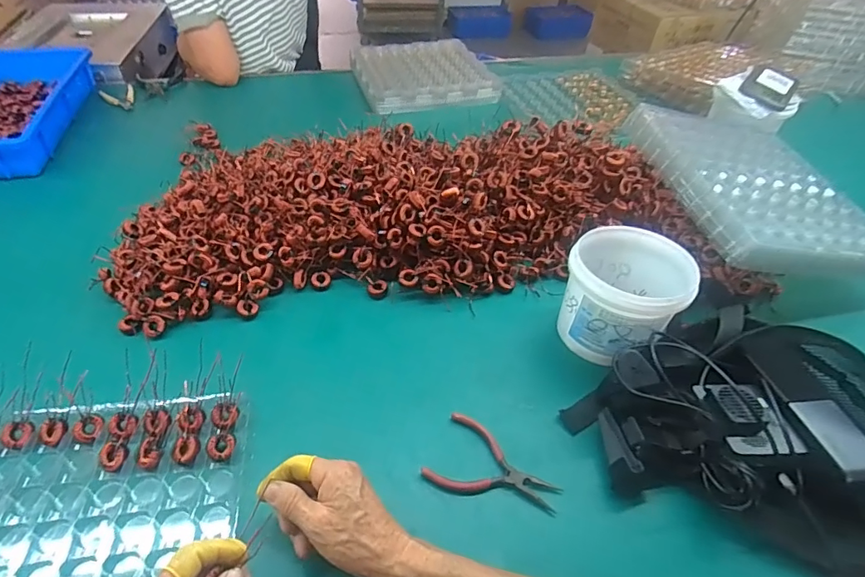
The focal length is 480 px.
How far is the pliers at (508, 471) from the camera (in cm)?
46.6
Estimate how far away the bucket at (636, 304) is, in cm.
56.1
